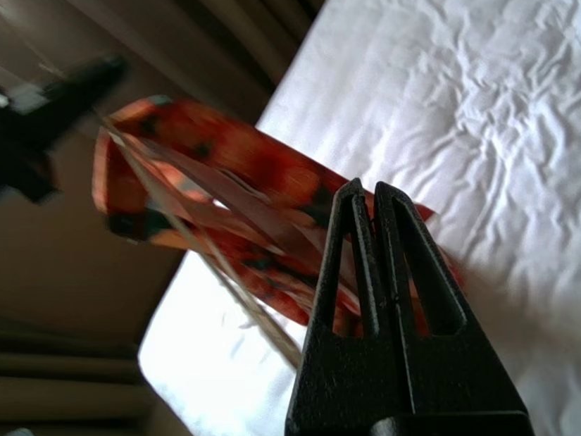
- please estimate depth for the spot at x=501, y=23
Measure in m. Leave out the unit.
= 0.78
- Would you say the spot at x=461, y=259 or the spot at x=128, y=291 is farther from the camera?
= spot at x=128, y=291
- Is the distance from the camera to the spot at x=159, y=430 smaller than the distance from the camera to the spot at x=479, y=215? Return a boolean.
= false
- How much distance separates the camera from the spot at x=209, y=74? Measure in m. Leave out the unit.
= 1.80
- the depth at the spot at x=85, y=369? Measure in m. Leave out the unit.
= 1.61
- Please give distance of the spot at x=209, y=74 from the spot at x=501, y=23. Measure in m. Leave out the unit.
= 1.25
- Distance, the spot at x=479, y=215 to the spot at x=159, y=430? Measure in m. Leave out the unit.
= 1.50
